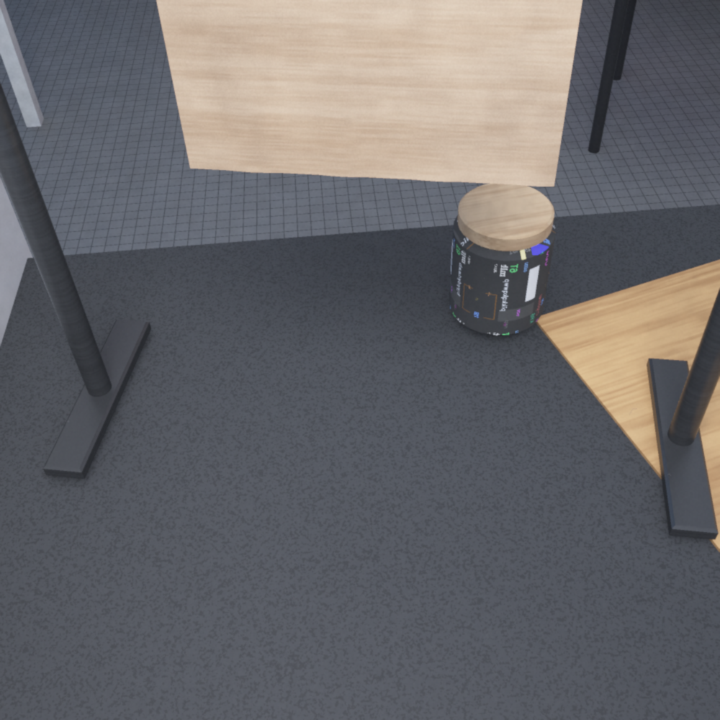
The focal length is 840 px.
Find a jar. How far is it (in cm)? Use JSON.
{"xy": [501, 258], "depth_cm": 64.6}
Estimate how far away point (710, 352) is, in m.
0.54
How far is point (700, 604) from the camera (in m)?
0.54
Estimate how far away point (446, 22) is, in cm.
40.6
